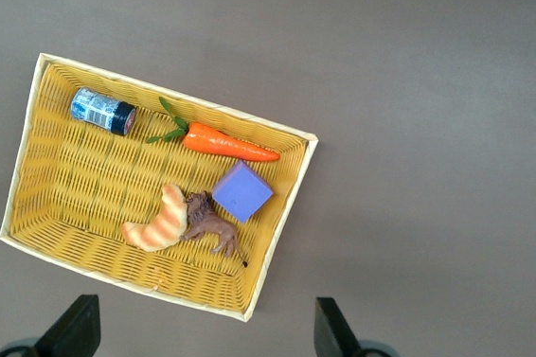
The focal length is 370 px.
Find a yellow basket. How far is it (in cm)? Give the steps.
Pixel: (25, 180)
Edges: (20, 151), (281, 229)
Span in pixels = √((281 − 20)² + (229 − 151)²) = 272 px
Actual span ≈ 36.5 cm
Distance from the camera = focal length × actual span ÷ span in pixels = 370 × 36.5 ÷ 272 = 49.7 cm
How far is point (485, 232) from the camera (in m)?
0.576
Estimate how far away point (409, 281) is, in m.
0.590
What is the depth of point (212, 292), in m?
0.522
